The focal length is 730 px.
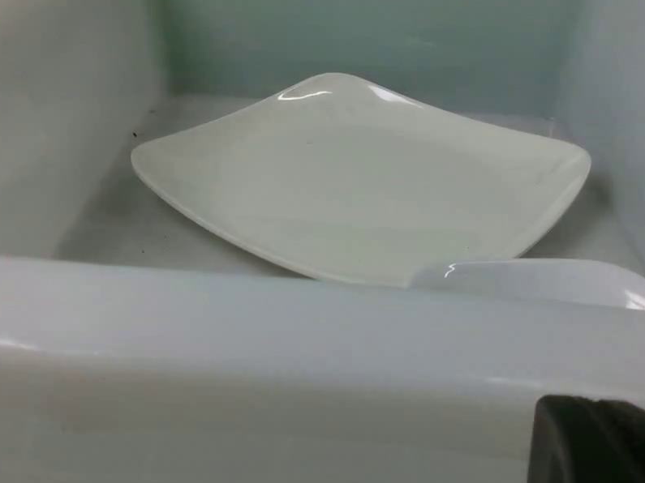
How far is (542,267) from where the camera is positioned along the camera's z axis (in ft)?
1.060

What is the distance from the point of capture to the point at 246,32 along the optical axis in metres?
0.589

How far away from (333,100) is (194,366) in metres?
0.485

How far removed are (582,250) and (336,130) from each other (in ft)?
0.697

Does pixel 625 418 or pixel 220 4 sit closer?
pixel 625 418

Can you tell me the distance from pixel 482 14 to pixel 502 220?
0.201 m

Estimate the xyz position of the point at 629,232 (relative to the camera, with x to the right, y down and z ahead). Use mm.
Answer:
(178, -5, 429)

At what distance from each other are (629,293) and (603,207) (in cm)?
17.5

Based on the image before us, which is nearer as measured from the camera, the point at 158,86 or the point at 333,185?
the point at 333,185

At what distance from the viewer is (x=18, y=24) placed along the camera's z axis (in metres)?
0.366

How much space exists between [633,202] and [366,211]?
157mm

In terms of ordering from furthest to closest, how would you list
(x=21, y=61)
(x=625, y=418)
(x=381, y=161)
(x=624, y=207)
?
(x=381, y=161) → (x=624, y=207) → (x=21, y=61) → (x=625, y=418)

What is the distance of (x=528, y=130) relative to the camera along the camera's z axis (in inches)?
23.49

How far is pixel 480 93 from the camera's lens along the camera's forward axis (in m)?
0.618

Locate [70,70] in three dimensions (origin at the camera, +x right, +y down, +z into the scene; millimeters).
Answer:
(-145, -99, 425)

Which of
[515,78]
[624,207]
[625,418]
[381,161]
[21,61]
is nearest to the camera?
[625,418]

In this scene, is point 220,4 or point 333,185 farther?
point 220,4

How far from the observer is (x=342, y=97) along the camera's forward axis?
60.1 centimetres

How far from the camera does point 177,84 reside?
0.609 m

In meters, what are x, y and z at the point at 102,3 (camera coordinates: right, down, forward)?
(-0.139, -0.151, 0.467)

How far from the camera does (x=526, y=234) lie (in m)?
0.445

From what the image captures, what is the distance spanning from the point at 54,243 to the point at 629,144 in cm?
34.2

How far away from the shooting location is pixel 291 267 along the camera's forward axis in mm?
402
